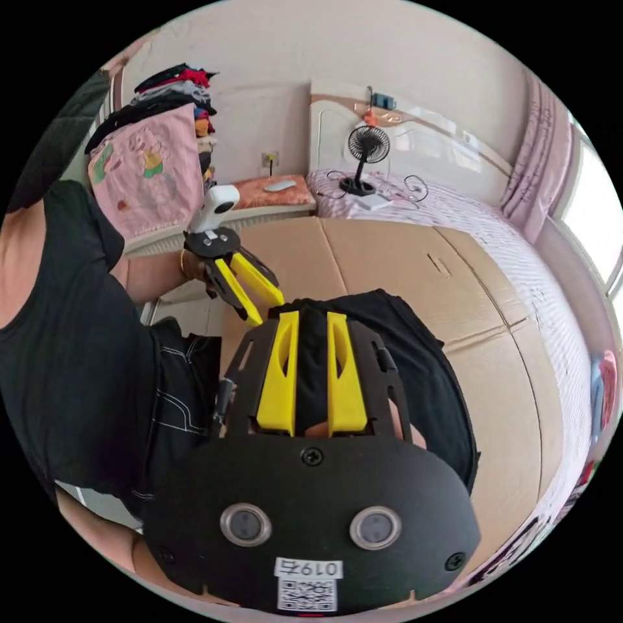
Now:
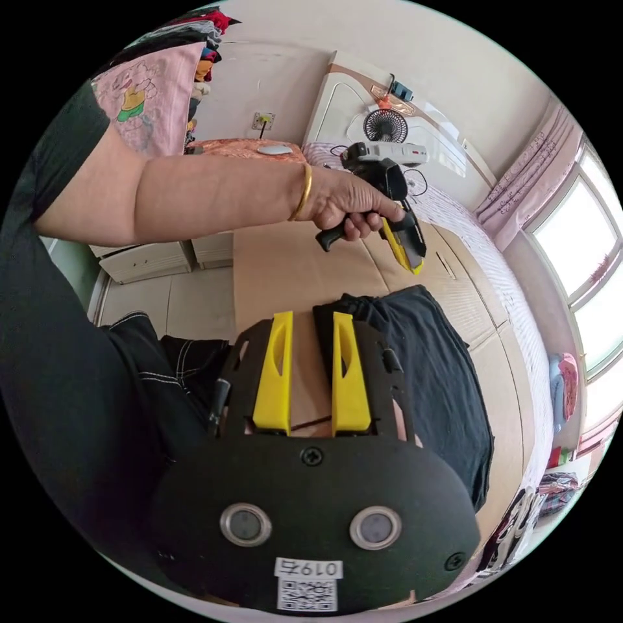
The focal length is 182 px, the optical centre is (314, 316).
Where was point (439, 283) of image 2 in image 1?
[425, 283]
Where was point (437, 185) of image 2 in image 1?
[451, 187]
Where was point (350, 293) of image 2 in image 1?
[307, 297]
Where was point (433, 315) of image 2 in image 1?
[398, 312]
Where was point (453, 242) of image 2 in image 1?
[460, 240]
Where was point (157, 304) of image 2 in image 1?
[195, 319]
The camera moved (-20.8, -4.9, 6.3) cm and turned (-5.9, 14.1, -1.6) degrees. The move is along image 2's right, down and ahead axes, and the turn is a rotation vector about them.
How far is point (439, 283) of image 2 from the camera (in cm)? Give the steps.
In image 1: (425, 283)
Lens distortion: too large to triangulate
Depth by eye ~ 54.9 cm
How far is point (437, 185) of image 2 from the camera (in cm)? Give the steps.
In image 1: (451, 187)
Lens distortion: too large to triangulate
Depth by eye ~ 138.0 cm
